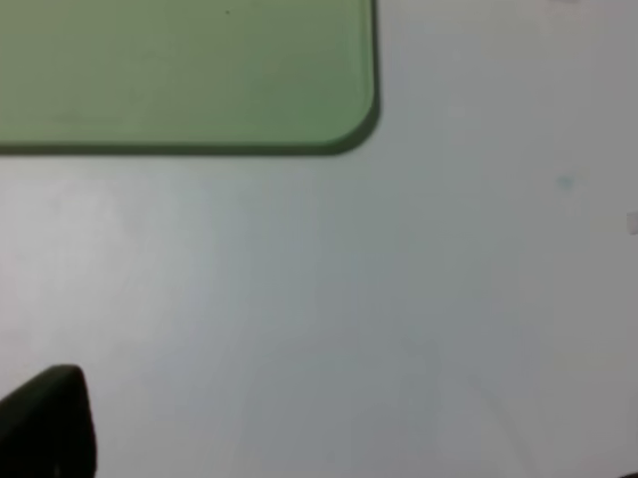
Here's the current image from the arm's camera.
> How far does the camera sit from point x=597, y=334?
357 mm
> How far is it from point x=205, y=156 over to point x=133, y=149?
40 mm
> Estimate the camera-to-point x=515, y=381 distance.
350 mm
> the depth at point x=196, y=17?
398 mm
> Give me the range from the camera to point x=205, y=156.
391 mm
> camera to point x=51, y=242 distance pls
376 mm
